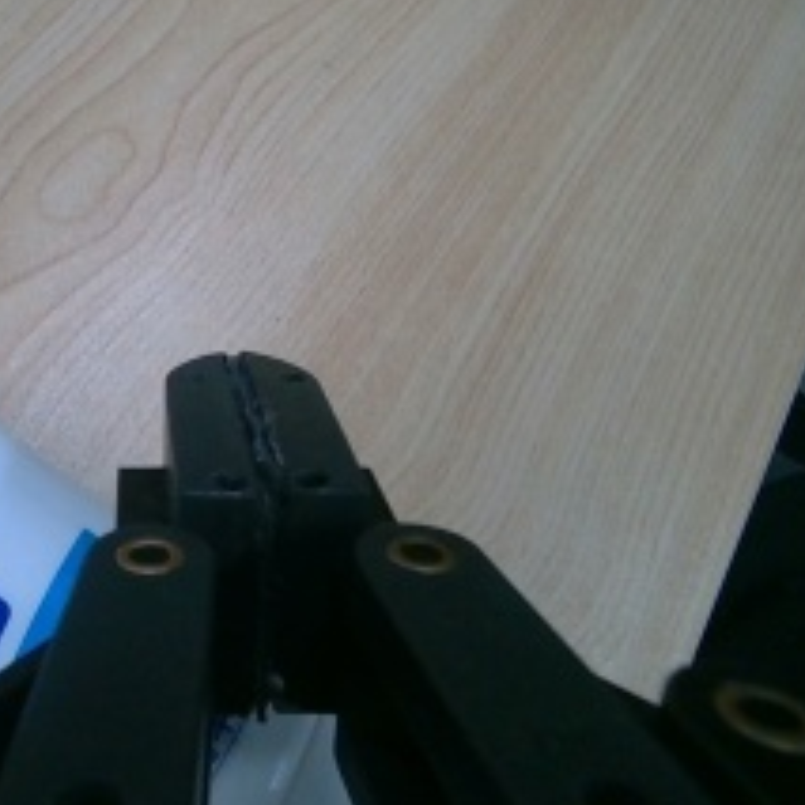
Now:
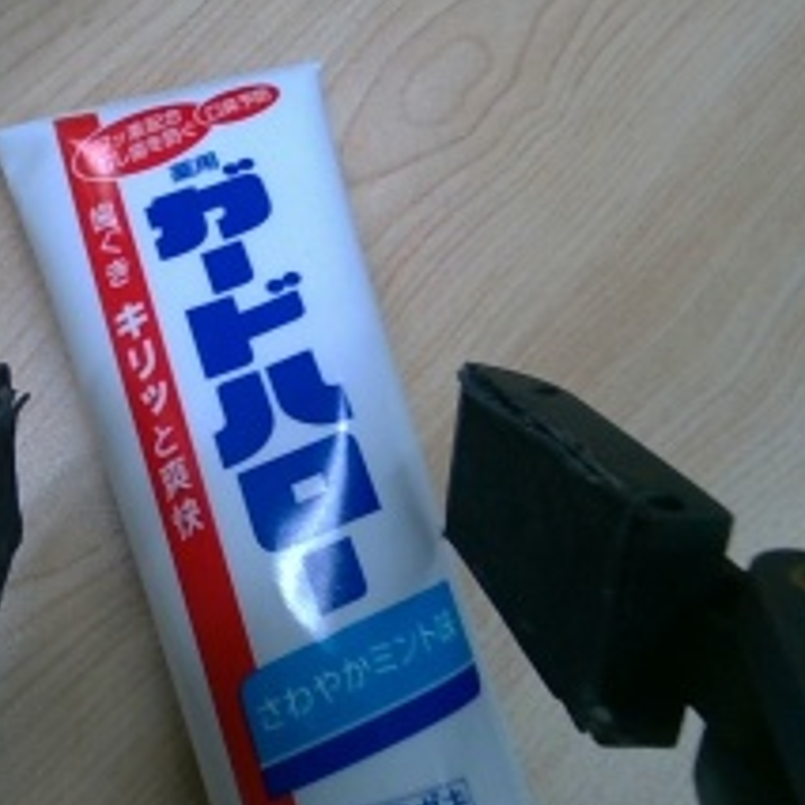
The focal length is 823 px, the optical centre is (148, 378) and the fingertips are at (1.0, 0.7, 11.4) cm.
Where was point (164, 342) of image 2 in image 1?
out of view
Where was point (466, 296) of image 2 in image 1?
[117, 400]
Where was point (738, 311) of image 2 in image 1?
[411, 385]
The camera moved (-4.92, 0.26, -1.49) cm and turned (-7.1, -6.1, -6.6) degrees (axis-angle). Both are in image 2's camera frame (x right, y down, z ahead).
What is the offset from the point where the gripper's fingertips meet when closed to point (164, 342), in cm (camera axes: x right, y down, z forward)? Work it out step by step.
Same point in image 1: out of view, so can't triangulate
Depth by eye ~ 12.0 cm
Right of the camera = (x - centre x) * depth / focal length = (164 - 148) * 12.0 / 823 = 0.2 cm
Down from the camera = (y - centre y) * depth / focal length = (342 - 378) * 12.0 / 823 = -0.5 cm
Offset = (right, down, depth) - fingertips = (0.2, -0.5, 12.0) - (1.0, 0.7, 11.4) = (-0.8, -1.2, 0.6) cm
Between the fingers? maybe
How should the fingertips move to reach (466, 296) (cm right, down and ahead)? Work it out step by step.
Same point in image 1: (117, 400)
Lens distortion: small
Without the rotation = (117, 400) rotated by (7.1, 6.1, 6.6) degrees = (208, 299)
Disparity in x = 208 - 466 = -258 px
Pixels from centre = 208 - 148 = 60 px
Depth = (focal length * move right - pixels from centre * move ahead) / disparity = (823 * (-4.92) - 60 * (-1.49)) / (-258) = (-4049.16 - (-89.4)) / (-258) = -3959.76 / (-258) = 15.3 cm
Right of the camera = (x - centre x) * depth / focal length = (466 - 148) * 15.3 / 823 = 5.9 cm
Down from the camera = (y - centre y) * depth / focal length = (296 - 378) * 15.3 / 823 = -1.5 cm
Offset = (right, down, depth) - fingertips = (5.9, -1.5, 15.3) - (1.0, 0.7, 11.4) = (4.9, -2.2, 3.9) cm
Between the fingers? no
